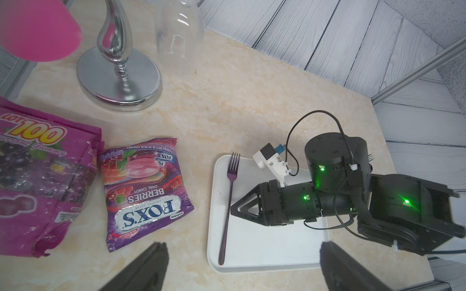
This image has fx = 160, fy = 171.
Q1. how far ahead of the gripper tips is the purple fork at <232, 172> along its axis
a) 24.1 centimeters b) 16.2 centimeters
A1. a

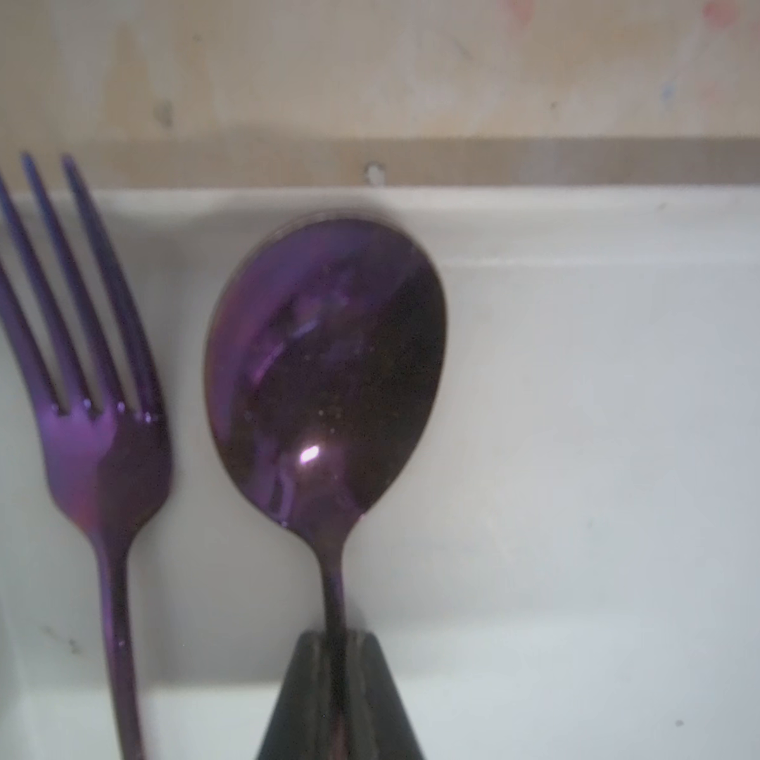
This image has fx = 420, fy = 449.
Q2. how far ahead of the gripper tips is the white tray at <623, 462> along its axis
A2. 0.8 centimeters

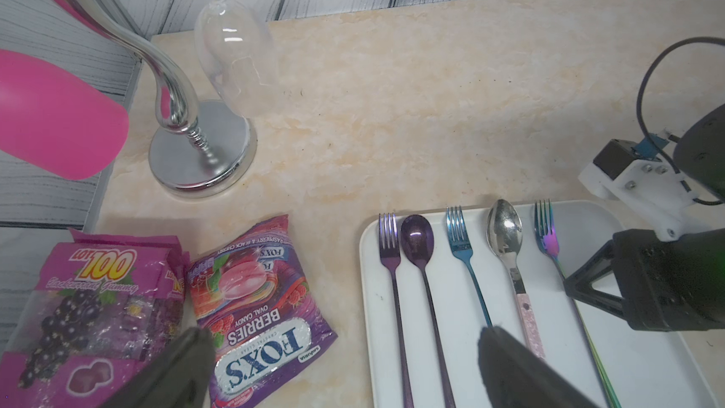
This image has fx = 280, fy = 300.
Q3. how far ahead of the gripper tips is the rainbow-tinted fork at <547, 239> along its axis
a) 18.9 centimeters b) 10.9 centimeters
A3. a

